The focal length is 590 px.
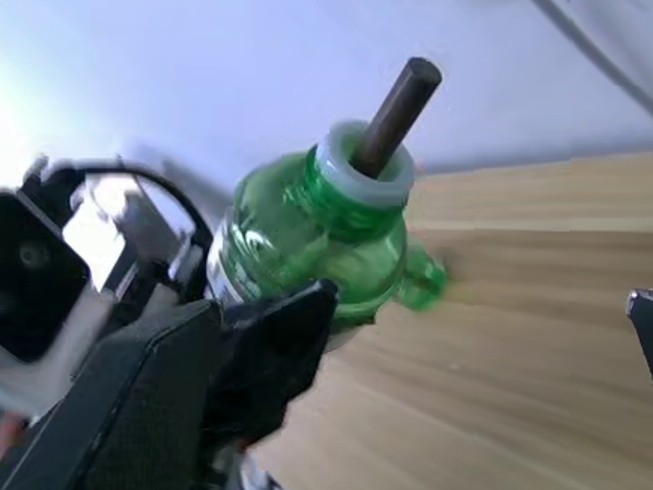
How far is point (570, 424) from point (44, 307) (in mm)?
234

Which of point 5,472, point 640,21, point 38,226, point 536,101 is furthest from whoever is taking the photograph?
point 536,101

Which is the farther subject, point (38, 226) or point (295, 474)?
point (295, 474)

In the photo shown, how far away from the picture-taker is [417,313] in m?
0.422

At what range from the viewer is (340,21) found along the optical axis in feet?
1.449

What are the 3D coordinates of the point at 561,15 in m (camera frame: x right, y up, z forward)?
(0.131, 0.127, 0.312)

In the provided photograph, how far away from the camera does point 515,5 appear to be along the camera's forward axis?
33.2 centimetres

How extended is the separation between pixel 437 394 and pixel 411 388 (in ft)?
0.089

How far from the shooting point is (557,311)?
1.031 ft

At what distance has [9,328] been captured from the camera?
170 mm

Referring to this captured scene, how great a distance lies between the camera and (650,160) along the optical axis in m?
0.302

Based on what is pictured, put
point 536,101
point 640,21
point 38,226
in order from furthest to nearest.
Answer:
point 536,101 → point 640,21 → point 38,226

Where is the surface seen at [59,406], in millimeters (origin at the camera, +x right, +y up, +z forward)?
(-32, -19, 72)

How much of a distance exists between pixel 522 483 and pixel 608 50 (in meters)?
0.243

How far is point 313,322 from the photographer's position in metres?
0.161

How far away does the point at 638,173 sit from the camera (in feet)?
1.001

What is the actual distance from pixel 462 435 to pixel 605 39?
0.240 metres

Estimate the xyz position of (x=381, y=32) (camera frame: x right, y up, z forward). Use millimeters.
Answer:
(41, 156, 427)

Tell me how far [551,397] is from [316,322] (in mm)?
185

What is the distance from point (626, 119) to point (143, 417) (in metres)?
0.372

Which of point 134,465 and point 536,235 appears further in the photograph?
point 536,235

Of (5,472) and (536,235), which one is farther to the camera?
(536,235)

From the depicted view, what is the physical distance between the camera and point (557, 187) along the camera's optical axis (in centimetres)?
35.4
